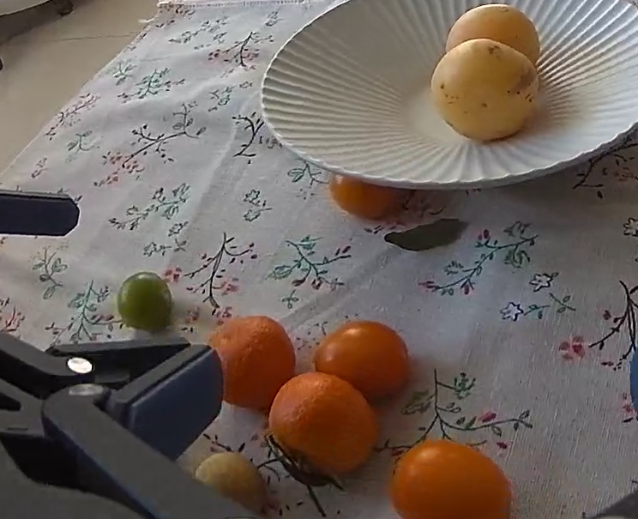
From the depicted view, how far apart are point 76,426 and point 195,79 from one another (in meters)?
0.41

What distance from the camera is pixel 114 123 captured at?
1.464ft

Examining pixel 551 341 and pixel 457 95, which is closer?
pixel 551 341

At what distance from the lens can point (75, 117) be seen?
474 mm

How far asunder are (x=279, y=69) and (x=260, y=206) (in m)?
0.07

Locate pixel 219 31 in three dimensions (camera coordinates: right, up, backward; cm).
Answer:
(-8.6, 18.4, -49.9)

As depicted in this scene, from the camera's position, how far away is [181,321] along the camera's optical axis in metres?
0.31

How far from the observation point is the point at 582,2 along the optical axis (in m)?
0.33

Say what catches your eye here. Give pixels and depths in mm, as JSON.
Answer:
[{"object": "small green fruit", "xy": [145, 300], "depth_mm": 296}, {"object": "small tan fruit", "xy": [231, 479], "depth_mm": 220}, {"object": "dark leaf", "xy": [424, 234], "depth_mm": 293}, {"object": "white ribbed plate", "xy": [346, 135], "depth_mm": 314}]

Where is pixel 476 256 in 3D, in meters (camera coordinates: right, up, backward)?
(0.069, 0.001, -0.274)

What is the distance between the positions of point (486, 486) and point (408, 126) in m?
0.21

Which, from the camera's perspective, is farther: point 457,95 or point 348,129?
point 348,129

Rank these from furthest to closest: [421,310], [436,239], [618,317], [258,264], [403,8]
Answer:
[403,8] → [258,264] → [436,239] → [421,310] → [618,317]

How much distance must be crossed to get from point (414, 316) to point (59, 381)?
0.15m

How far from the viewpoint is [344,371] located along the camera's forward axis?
237 mm

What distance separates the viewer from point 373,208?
0.30 meters

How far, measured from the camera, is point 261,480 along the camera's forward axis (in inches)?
8.89

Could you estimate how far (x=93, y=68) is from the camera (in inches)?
54.17
